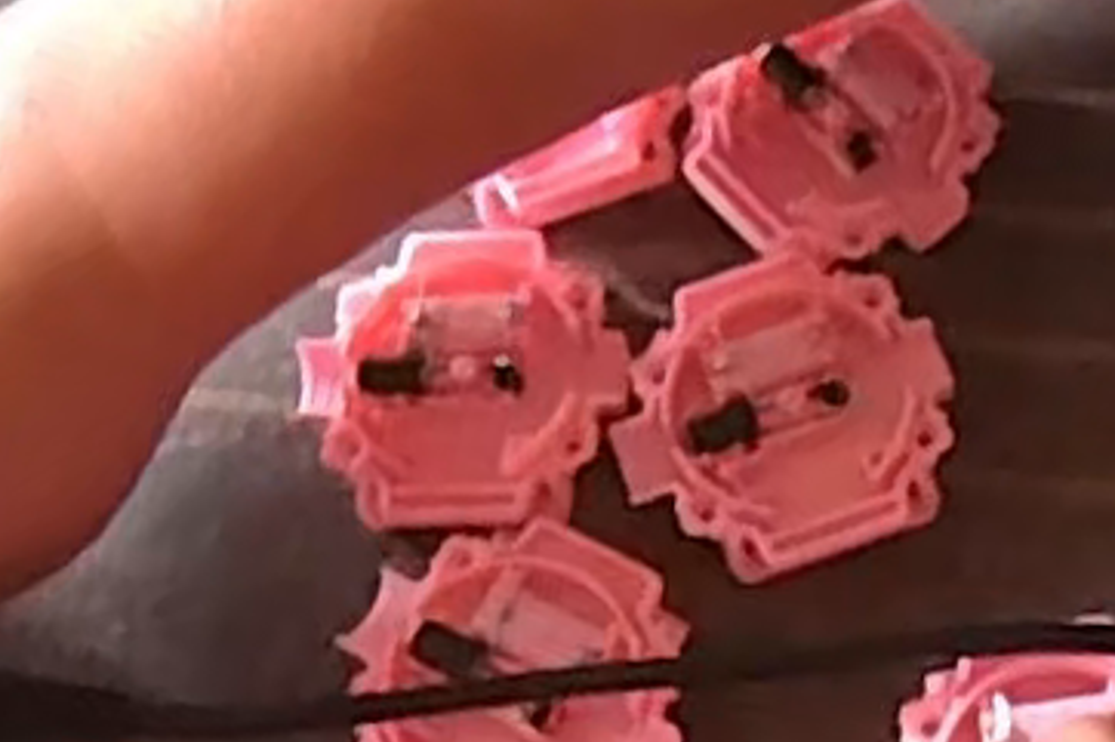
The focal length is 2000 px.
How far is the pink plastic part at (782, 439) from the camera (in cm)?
33.3
